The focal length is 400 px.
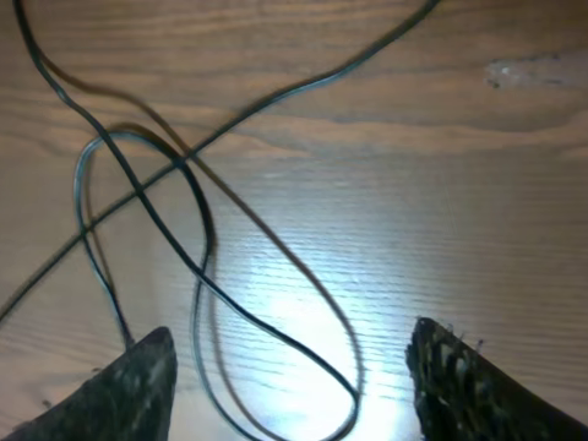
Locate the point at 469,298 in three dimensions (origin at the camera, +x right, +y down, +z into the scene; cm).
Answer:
(10.9, 4.8, 24.9)

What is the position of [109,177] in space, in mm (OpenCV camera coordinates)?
(-136, -32, 289)

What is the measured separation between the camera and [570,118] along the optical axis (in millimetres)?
214

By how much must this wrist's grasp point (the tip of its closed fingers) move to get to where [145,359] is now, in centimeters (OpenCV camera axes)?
(-2.8, -0.5, -1.3)

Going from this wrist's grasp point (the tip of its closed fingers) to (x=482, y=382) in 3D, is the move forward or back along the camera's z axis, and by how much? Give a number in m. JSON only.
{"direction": "back", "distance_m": 0.029}

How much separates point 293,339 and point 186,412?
0.396 feet

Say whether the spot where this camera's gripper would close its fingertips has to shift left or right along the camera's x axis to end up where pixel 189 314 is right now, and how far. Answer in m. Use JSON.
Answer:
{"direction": "left", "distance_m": 0.077}

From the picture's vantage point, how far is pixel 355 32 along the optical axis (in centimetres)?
22.8

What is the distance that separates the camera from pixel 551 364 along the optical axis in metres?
0.25

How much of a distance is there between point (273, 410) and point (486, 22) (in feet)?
0.96

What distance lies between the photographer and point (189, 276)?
29.3 centimetres

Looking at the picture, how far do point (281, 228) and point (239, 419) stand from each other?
0.16 metres

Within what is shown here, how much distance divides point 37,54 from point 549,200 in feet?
1.15

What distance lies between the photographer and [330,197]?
0.25 metres

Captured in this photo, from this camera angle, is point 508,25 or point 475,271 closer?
point 508,25

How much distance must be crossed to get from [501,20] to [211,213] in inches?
8.12

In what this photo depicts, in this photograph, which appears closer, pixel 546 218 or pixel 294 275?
pixel 546 218

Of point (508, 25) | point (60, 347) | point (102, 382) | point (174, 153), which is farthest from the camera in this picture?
point (60, 347)

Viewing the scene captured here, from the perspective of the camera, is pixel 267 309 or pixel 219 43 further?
pixel 267 309

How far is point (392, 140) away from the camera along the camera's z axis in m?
0.24

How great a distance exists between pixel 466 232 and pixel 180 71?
8.13 inches

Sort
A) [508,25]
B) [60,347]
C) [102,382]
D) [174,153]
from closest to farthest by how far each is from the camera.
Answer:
1. [102,382]
2. [508,25]
3. [174,153]
4. [60,347]

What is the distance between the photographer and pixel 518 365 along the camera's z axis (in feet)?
0.82

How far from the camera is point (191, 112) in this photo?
0.26m

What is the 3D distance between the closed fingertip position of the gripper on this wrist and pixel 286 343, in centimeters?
19.9

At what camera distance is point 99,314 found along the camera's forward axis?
32.2 cm

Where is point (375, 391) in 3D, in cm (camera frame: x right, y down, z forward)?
(5.7, 12.0, 27.9)
